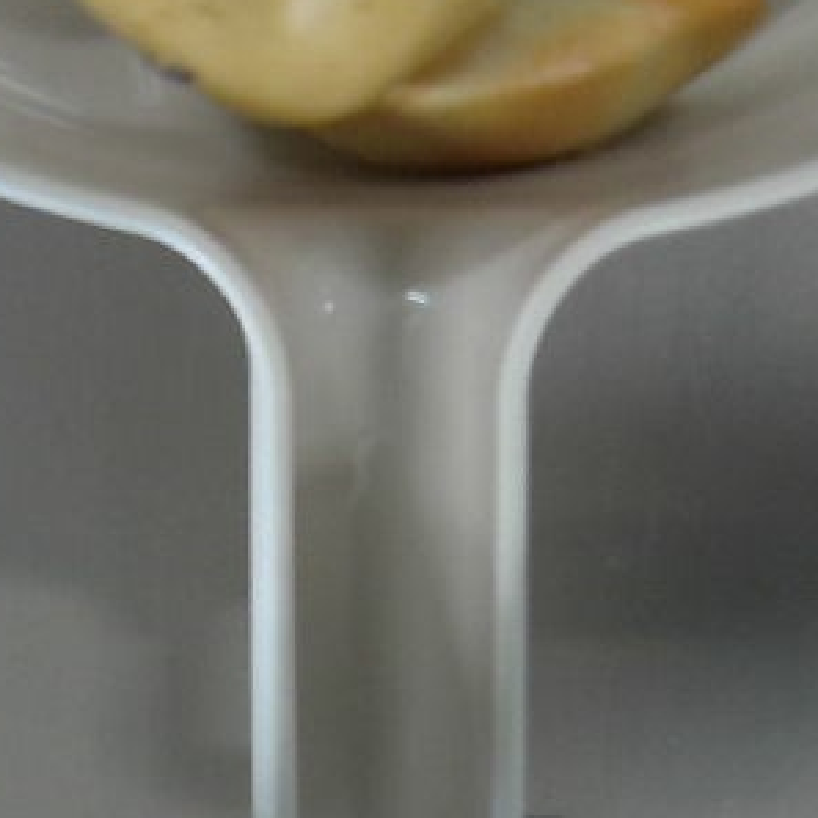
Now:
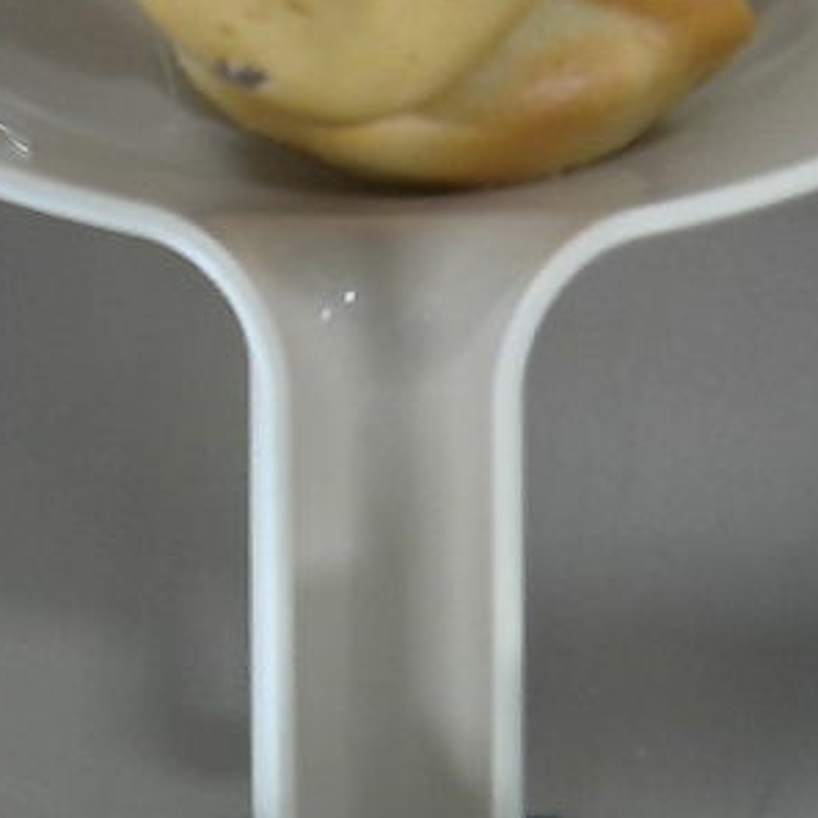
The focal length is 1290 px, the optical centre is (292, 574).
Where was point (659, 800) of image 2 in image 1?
out of view
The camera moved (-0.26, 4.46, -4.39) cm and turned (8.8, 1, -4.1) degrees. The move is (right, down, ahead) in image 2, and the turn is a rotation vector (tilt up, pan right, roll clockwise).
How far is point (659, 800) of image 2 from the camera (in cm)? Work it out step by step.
Same point in image 1: out of view, so can't triangulate
Depth by eye ≈ 26.9 cm
